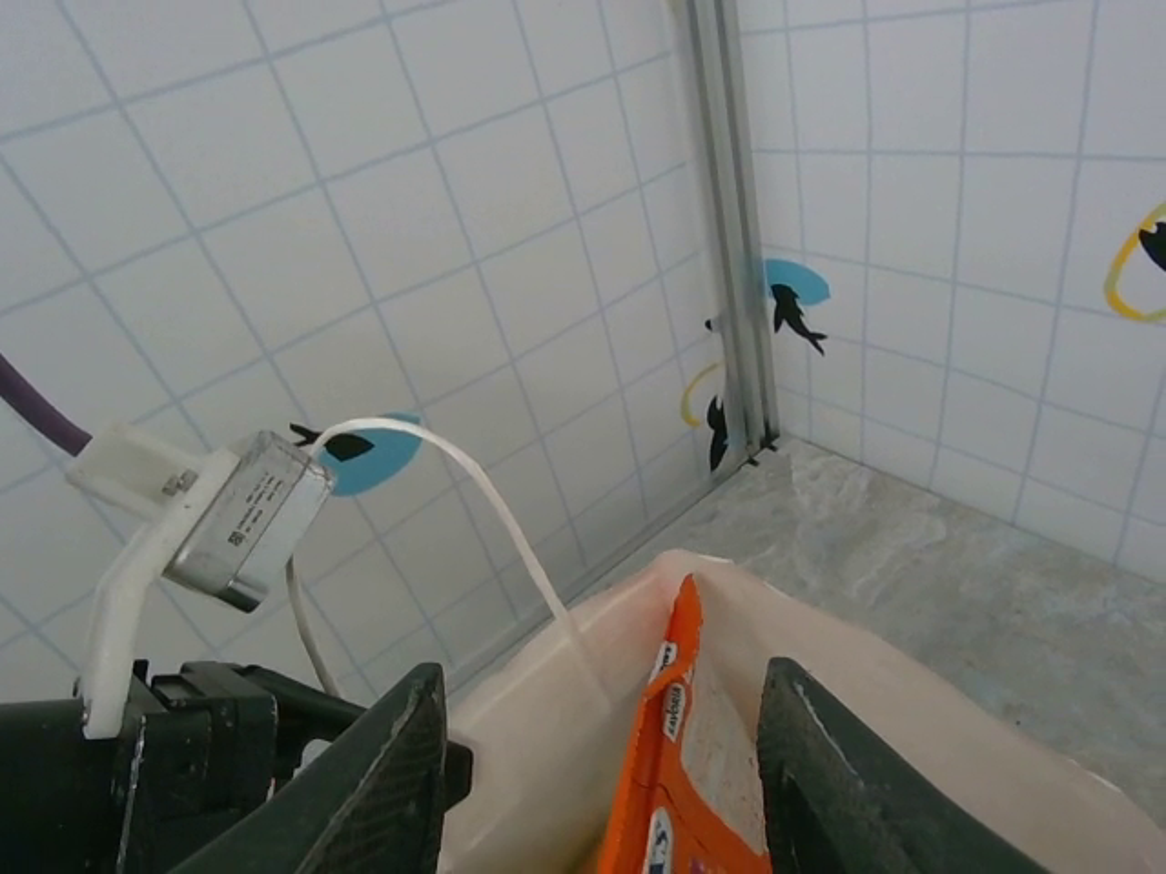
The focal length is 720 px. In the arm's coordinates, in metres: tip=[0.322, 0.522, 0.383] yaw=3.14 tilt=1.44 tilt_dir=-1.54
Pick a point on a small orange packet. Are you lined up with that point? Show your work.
Small orange packet: at (689, 809)
Where the gripper would land if it went straight down: below the image
Gap right in the image ≈ -0.007 m
Gap up in the image ≈ 0.063 m
Image right, in the arm's axes = (cos(yaw), sin(yaw)) = (cos(3.14), sin(3.14)) = (-1.000, 0.002)
Image up, in the arm's axes = (-sin(yaw), cos(yaw)) = (-0.002, -1.000)
Move = gap right * image right + gap up * image up = -0.007 * (-1.000, 0.002) + 0.063 * (-0.002, -1.000) = (0.007, -0.063) m
Target = tip + move = (0.322, 0.522) + (0.007, -0.063) = (0.329, 0.459) m
Length of the move = sqrt(0.007^2 + (-0.063)^2) = 0.063 m
Lined up (within 0.02 m)? 0.063 >= 0.02, so no
